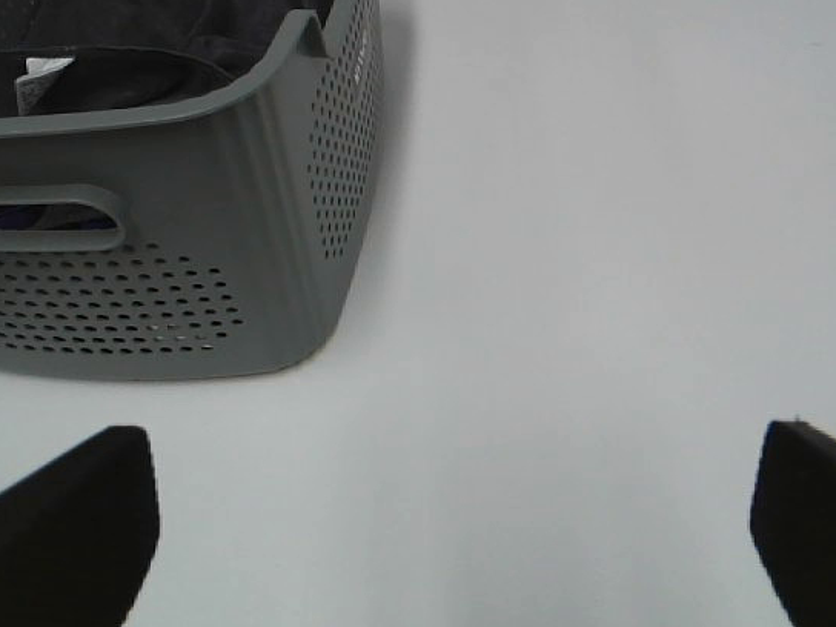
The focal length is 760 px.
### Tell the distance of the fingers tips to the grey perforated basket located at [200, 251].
Approx. 24.6 centimeters.

